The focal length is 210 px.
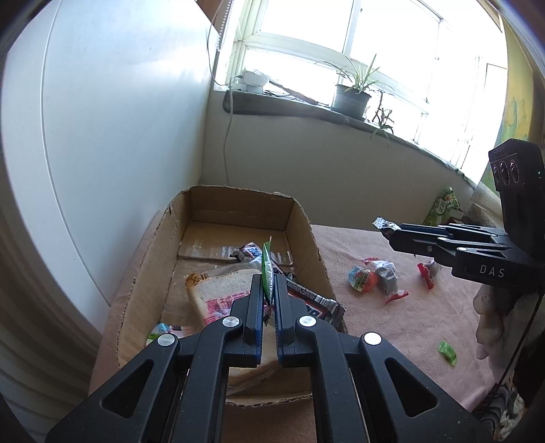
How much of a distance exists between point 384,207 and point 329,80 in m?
0.948

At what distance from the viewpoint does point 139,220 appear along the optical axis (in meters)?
0.257

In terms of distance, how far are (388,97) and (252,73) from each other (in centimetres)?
128.6

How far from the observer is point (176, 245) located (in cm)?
24.5

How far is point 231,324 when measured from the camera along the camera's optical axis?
7.7 centimetres

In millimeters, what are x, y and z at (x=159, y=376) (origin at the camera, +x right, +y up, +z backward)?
(-35, -48, -47)

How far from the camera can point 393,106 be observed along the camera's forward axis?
4.112 ft

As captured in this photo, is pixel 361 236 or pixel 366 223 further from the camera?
pixel 366 223

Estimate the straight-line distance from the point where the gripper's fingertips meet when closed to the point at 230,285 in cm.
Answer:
6.6

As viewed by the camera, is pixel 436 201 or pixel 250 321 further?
pixel 436 201

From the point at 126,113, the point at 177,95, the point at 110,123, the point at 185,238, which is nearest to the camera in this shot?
the point at 110,123

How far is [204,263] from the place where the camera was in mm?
248

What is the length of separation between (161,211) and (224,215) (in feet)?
0.416

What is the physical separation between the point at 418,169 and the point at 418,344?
2.818ft

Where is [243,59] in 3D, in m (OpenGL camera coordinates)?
(-0.161, 1.053, -1.005)

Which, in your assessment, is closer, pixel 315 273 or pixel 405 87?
pixel 315 273

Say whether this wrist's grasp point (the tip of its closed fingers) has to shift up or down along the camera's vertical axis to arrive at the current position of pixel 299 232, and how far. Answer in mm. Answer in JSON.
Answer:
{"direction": "up", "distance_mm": 26}

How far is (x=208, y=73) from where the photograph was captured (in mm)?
471

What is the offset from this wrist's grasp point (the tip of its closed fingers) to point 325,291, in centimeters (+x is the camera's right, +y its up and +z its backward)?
(5.4, -2.7, -5.7)

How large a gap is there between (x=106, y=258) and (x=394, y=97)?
1.880 meters

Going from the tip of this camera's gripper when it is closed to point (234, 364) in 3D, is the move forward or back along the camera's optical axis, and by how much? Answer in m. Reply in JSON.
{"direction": "back", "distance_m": 0.063}

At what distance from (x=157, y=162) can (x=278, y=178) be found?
1.622 ft

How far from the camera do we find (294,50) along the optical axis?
0.985 m

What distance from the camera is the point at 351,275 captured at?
27.0 centimetres

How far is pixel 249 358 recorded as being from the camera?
6.6cm

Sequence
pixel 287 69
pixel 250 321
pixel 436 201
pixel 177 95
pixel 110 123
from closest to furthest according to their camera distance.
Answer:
pixel 250 321, pixel 110 123, pixel 177 95, pixel 436 201, pixel 287 69

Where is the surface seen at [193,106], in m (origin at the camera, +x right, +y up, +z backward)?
(-0.185, 0.296, -0.435)
